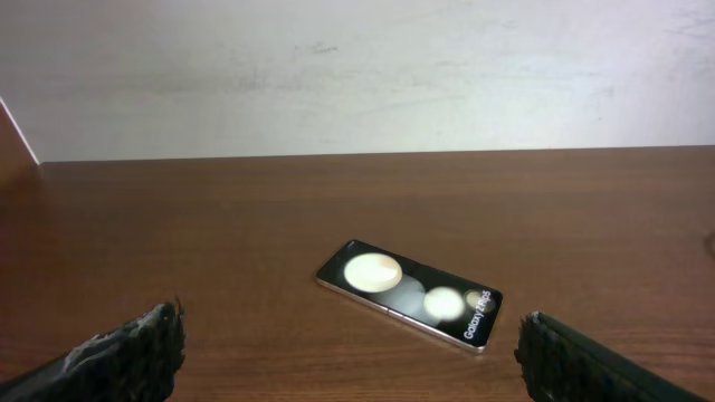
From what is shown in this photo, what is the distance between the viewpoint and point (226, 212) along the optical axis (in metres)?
0.472

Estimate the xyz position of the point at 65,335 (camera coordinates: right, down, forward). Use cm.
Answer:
(-25.1, 11.5, 30.8)

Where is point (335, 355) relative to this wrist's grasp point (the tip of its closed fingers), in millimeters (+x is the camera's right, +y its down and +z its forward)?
(-17, 87, 189)

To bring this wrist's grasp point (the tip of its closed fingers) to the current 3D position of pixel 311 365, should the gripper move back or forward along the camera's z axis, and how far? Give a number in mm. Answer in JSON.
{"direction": "forward", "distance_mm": 182}

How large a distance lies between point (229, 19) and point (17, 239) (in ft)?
1.286

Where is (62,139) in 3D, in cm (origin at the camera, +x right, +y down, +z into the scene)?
(-50.3, -10.6, 60.9)

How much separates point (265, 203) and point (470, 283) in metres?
0.285

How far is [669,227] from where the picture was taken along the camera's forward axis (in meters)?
0.416

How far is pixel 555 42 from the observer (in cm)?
53.6

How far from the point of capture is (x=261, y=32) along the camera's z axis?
0.528 metres

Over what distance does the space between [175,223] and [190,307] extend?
15.7 centimetres

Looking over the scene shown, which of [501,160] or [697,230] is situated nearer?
[697,230]

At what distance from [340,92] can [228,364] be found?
1.397 feet

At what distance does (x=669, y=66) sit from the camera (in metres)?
0.553

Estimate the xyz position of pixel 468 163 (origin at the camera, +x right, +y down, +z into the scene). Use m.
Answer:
(0.177, -0.061, 0.581)

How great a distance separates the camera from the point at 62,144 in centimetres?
61.4

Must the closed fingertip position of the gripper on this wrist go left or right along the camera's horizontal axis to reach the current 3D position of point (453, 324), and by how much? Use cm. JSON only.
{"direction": "right", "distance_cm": 7.9}

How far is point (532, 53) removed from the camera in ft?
1.784

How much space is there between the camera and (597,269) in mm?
359

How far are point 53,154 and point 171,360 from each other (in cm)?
73.1

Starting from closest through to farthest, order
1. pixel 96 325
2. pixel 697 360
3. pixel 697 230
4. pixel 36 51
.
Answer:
pixel 697 360
pixel 96 325
pixel 697 230
pixel 36 51

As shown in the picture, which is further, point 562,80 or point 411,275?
point 562,80

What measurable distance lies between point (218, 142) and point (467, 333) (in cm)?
50.3

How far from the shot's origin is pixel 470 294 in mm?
328

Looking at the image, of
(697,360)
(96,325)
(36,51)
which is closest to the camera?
(697,360)

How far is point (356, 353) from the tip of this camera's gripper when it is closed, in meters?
0.209

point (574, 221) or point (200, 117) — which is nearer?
point (574, 221)
